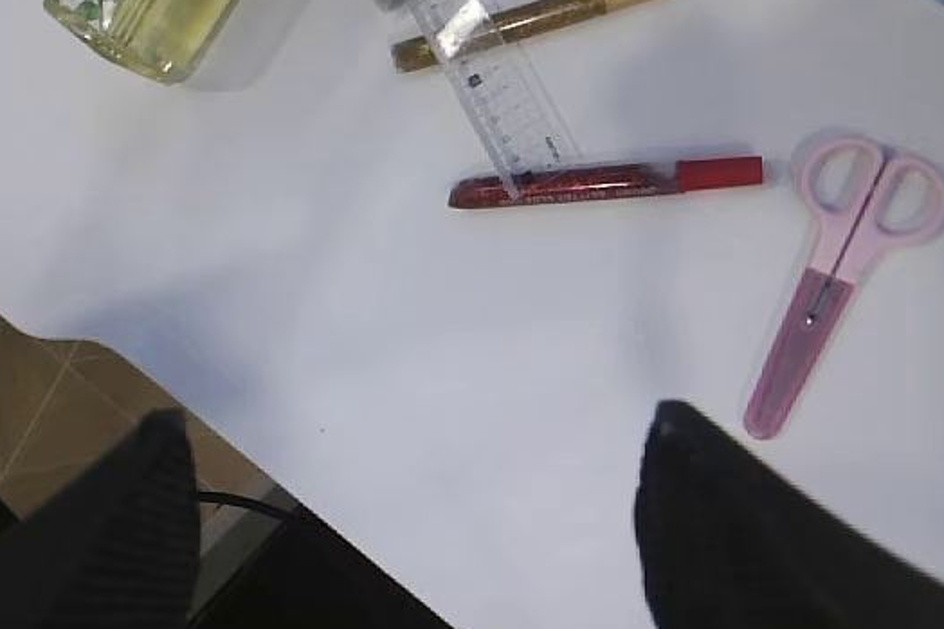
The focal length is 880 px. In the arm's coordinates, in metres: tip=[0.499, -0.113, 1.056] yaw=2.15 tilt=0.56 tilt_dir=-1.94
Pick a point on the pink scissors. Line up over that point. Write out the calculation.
Pink scissors: pixel (854, 237)
Spot straight below the gripper: (618, 316)
Offset right in the picture ≈ 0.091 m
Offset up in the picture ≈ 0.033 m
Picture right, in the arm's axes = (cos(yaw), sin(yaw)) = (cos(2.15), sin(2.15)) = (-0.547, 0.837)
Picture up, in the arm's axes = (-sin(yaw), cos(yaw)) = (-0.837, -0.547)
Move = offset right × picture right + offset up × picture up = 0.091 × (-0.547, 0.837) + 0.033 × (-0.837, -0.547) = (-0.077, 0.058) m
Goal = tip + move = (0.499, -0.113) + (-0.077, 0.058) = (0.422, -0.055) m
Length of the move = √((-0.077)² + 0.058²) = 0.096 m
Lined up before the move (within 0.02 m)? 0.096 ≥ 0.02, so no
